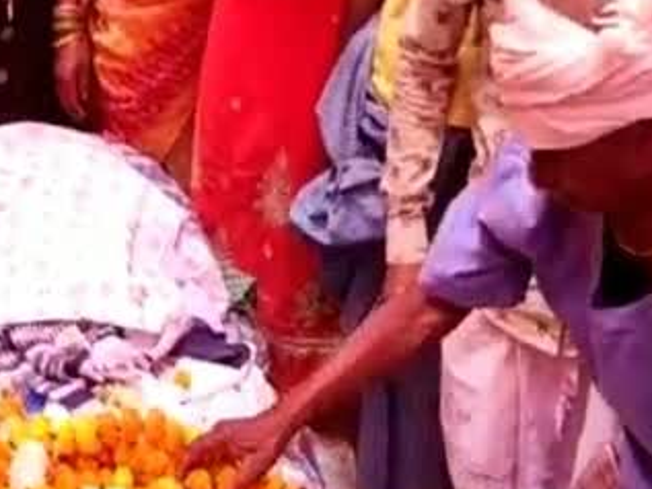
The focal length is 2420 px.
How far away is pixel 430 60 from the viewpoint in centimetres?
335

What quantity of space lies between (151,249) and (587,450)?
658 mm

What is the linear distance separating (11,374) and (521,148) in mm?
839

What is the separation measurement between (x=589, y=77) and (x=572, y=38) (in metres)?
0.08

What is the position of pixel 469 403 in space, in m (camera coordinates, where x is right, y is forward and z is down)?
(0.21, 3.51, 0.23)

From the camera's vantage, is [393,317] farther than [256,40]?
No

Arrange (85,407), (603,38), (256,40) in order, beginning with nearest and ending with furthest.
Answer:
(603,38) < (85,407) < (256,40)

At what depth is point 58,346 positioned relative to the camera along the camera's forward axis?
10.2ft

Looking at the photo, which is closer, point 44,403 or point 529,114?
point 529,114

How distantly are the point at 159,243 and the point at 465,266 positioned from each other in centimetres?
80

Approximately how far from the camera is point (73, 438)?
9.27 feet

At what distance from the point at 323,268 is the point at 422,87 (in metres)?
0.58

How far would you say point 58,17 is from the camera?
4213 millimetres

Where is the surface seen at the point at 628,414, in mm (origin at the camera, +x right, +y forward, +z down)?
(322, 2607, 181)

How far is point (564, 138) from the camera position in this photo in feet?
7.76

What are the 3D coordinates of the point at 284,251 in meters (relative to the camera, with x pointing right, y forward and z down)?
(-0.07, 3.91, 0.01)

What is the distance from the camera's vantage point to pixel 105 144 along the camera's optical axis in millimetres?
3668

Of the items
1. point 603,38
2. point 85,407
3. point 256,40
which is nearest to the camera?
point 603,38

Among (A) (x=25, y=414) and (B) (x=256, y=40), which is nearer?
(A) (x=25, y=414)

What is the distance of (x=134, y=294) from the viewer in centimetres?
323

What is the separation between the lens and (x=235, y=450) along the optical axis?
2765 millimetres

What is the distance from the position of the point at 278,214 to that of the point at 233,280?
0.43 metres

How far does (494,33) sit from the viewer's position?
8.10 feet
